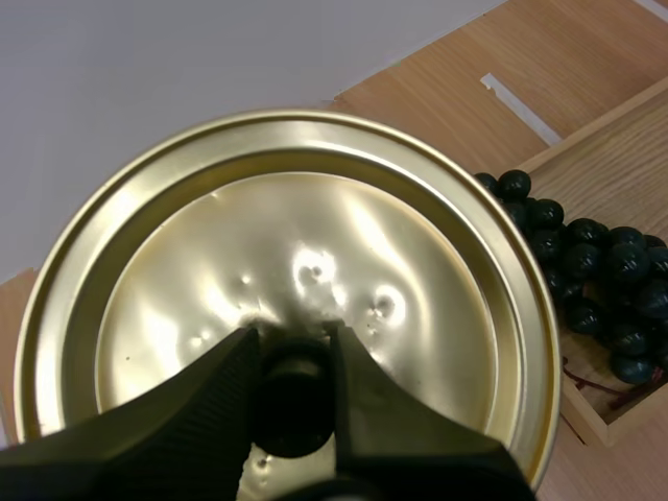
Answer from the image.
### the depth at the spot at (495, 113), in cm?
32.7 centimetres

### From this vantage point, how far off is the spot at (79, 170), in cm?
30.2 centimetres

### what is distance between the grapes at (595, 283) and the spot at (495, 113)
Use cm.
16.4 centimetres

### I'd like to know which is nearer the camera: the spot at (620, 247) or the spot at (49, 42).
The spot at (620, 247)

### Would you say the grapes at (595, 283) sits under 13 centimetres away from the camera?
No

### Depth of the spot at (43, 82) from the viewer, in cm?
35.0 centimetres

